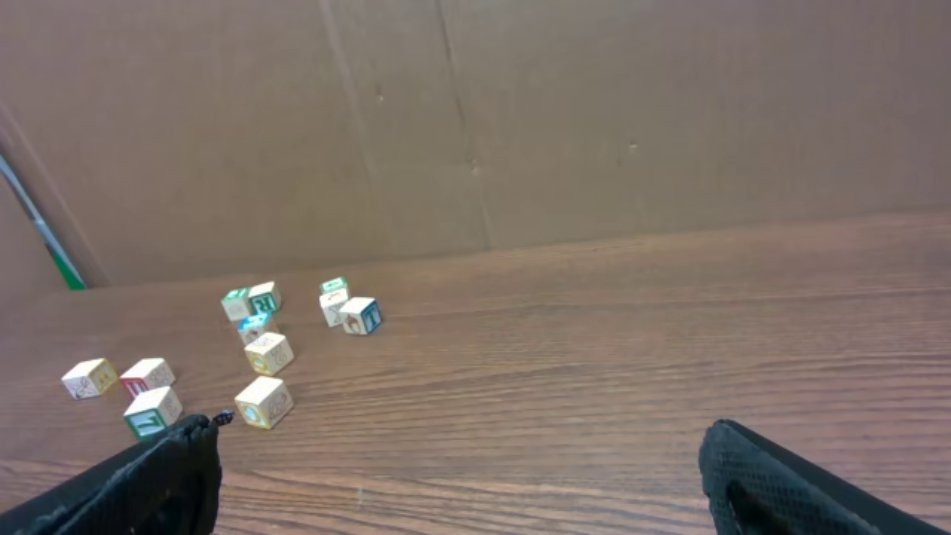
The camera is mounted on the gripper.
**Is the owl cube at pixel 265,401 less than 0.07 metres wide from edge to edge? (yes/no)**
yes

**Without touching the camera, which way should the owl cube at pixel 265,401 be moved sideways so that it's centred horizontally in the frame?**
right

